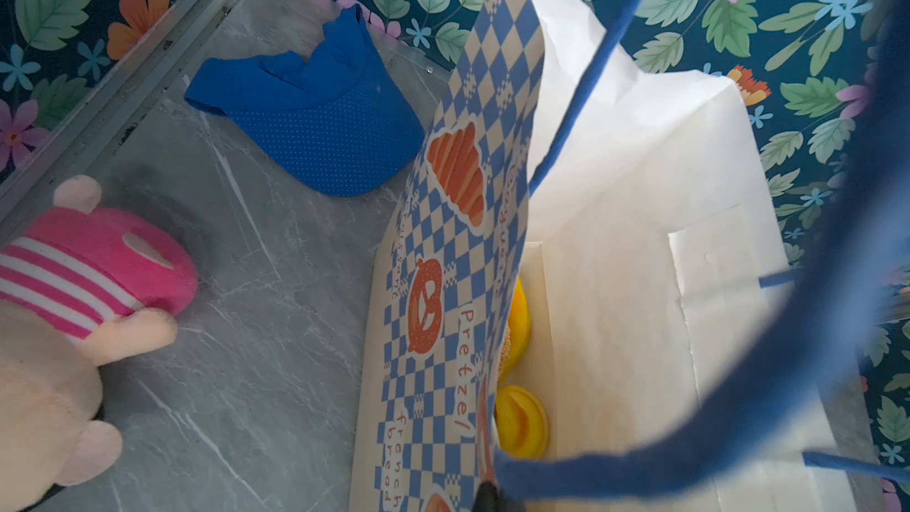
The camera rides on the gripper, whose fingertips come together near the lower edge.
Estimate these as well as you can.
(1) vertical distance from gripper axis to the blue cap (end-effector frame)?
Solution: 0.070 m up.
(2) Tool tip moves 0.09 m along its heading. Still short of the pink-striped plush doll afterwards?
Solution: Yep.
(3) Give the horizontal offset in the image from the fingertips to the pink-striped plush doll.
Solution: 0.244 m left.
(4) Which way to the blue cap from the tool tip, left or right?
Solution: Left.
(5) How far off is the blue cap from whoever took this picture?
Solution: 0.359 m.
